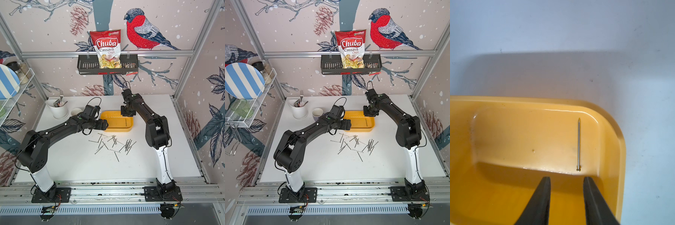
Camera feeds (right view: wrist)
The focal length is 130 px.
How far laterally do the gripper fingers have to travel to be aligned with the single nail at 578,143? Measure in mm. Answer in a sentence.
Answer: The left-right offset of the single nail at 578,143 with respect to the end effector is 17 millimeters right.
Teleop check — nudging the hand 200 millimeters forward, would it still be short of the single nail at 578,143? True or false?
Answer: False
